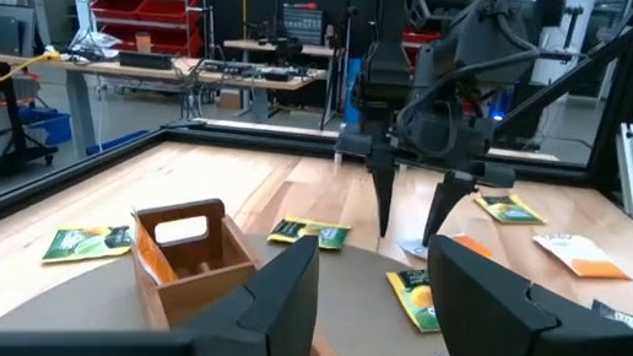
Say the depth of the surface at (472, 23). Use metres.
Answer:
0.315 m.
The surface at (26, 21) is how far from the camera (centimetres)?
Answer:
209.7 cm.
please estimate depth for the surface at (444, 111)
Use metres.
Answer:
0.345 m.
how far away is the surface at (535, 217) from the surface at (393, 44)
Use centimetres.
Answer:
30.8 cm.
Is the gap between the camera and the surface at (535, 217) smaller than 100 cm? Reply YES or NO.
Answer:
YES.
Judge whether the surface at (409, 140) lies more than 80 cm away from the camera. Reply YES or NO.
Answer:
NO.
